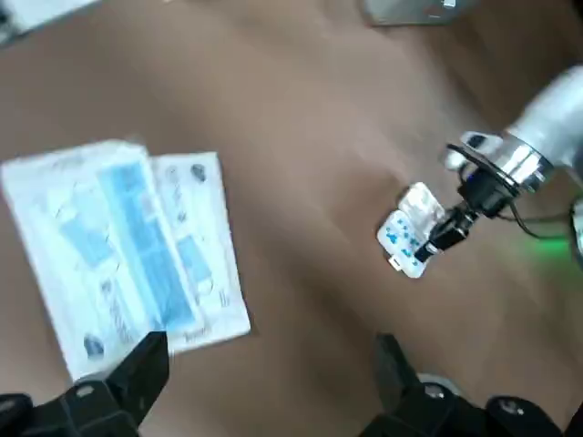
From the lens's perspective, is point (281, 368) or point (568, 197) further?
point (568, 197)

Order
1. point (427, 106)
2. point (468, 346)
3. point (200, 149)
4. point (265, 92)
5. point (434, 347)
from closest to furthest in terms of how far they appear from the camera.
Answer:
point (200, 149) < point (265, 92) < point (434, 347) < point (468, 346) < point (427, 106)

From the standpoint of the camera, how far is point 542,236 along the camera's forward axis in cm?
85.3

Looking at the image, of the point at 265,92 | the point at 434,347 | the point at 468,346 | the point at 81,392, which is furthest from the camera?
the point at 468,346

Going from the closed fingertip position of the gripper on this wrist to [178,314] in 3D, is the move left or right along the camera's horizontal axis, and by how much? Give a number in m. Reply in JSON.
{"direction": "left", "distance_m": 0.126}

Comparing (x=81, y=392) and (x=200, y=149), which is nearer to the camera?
(x=81, y=392)

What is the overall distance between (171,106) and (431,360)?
0.588 m

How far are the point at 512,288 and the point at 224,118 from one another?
695mm

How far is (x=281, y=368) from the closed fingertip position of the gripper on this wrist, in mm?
362

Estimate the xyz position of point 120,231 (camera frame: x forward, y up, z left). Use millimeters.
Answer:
(400, -9, 196)

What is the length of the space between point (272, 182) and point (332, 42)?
30.3 centimetres

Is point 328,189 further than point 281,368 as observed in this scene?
Yes

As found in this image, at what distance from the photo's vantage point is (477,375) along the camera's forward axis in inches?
26.28

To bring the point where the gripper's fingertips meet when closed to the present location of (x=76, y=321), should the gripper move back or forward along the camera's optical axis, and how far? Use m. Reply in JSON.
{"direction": "forward", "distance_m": 0.223}

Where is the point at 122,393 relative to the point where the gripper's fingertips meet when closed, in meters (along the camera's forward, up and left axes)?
(-0.050, -0.001, 0.043)

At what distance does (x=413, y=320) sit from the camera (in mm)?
614

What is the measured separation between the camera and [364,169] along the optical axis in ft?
2.026

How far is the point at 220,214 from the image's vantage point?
46.8 centimetres

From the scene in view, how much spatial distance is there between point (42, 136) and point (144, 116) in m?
0.116

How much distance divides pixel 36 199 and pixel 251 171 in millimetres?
261

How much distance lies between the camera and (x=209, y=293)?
439 millimetres

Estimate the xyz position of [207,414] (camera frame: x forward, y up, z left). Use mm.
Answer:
(432, -236, 106)

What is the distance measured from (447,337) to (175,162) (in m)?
0.557

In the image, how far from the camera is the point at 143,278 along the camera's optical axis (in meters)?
0.401

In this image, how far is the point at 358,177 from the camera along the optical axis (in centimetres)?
60.8

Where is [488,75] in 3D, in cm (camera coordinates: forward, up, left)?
(85.4, 36.2, -47.7)

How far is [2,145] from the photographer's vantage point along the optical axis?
379mm
